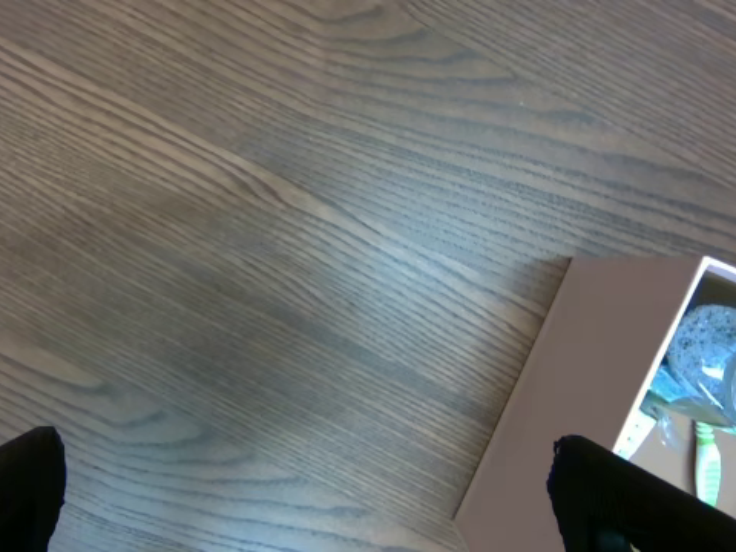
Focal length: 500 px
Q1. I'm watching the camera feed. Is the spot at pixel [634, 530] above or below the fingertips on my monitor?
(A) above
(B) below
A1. (B)

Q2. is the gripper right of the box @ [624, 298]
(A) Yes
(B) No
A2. (B)

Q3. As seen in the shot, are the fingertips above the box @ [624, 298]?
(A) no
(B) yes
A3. (A)

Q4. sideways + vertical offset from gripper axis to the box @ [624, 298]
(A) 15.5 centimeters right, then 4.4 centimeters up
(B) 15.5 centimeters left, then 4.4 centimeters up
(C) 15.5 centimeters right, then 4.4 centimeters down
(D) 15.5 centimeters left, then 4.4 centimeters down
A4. (C)

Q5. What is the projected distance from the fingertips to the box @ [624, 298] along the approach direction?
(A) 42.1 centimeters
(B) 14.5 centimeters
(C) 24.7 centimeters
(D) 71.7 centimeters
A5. (B)

